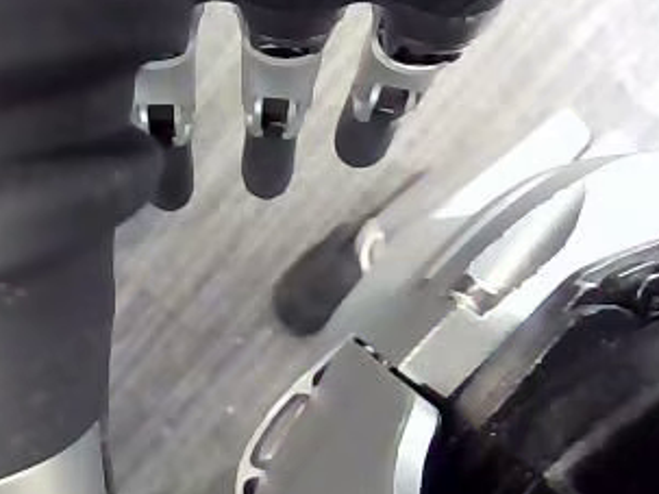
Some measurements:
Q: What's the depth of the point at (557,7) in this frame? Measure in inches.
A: Somewhere near 23.6 in.
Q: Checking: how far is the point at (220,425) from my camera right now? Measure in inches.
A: Close to 23.9 in.
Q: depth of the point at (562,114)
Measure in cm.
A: Its depth is about 60.2 cm.
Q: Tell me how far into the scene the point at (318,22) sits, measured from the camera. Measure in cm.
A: It's about 16.1 cm away.
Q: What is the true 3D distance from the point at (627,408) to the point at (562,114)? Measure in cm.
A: The distance is about 49.7 cm.
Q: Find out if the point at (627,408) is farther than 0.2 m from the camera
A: No
